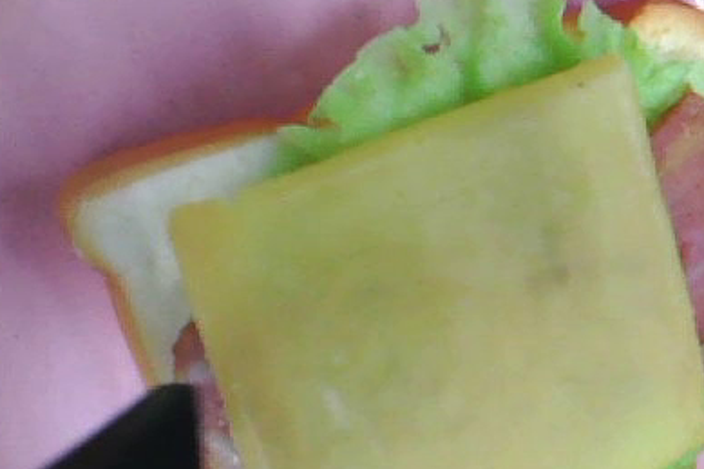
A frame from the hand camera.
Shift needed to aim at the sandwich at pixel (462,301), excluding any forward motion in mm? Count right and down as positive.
(1, -7)
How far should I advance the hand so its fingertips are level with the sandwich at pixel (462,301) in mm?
29
